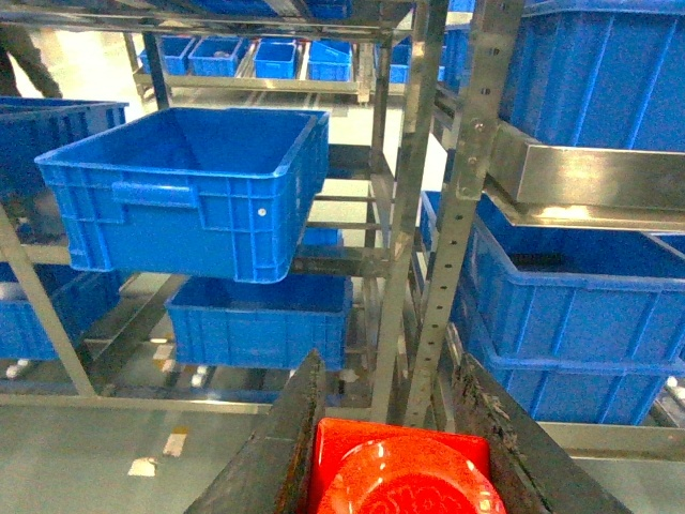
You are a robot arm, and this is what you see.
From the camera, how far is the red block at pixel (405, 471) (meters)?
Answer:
0.069
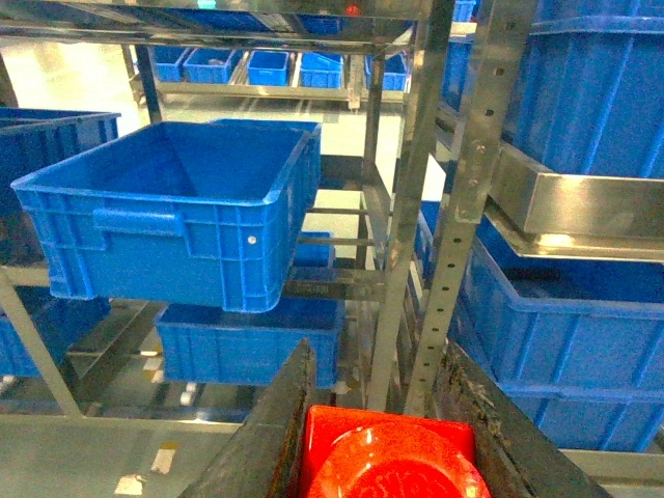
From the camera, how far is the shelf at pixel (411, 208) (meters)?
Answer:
0.602
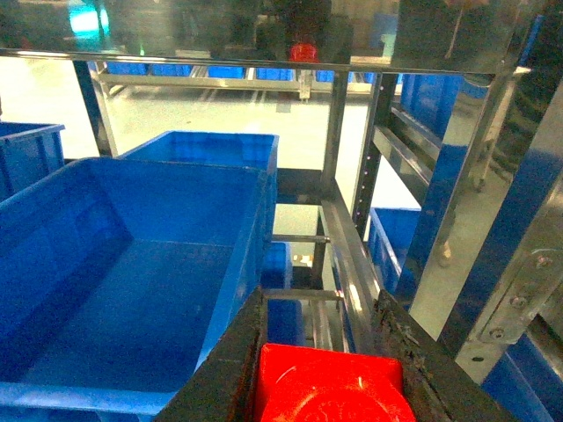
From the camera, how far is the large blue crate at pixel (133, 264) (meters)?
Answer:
0.620
